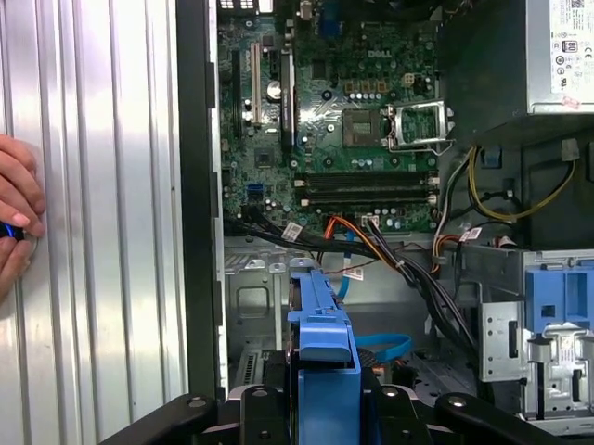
(1) What is the depth value of the point at 14,40, in m? No need to be exact. Format: JSON
Solution: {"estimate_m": 0.41}
(2) What is the depth value of the metal bay floor near 251,297, in m? No need to be exact. Format: JSON
Solution: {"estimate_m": 0.42}
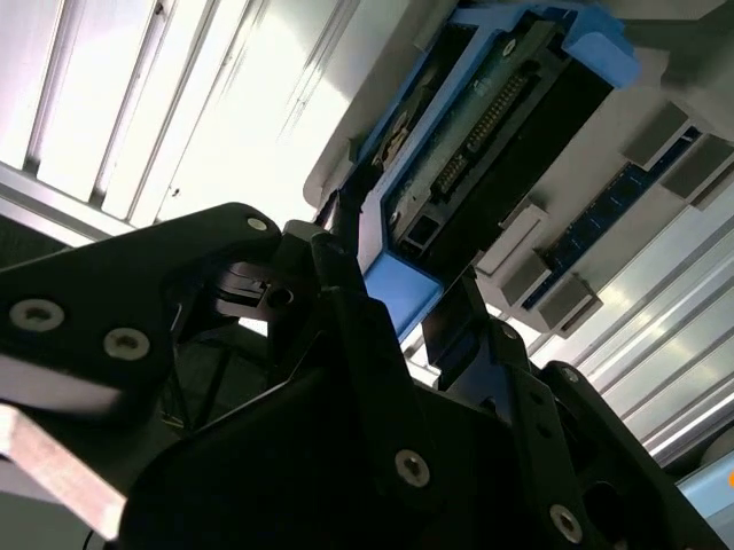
(3) What is the depth value of the disk near 493,127, in m? No need to be exact. Format: JSON
Solution: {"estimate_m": 0.11}
(4) What is the depth value of the point at 240,391, in m? No need to be exact. Format: JSON
Solution: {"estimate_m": 1.37}
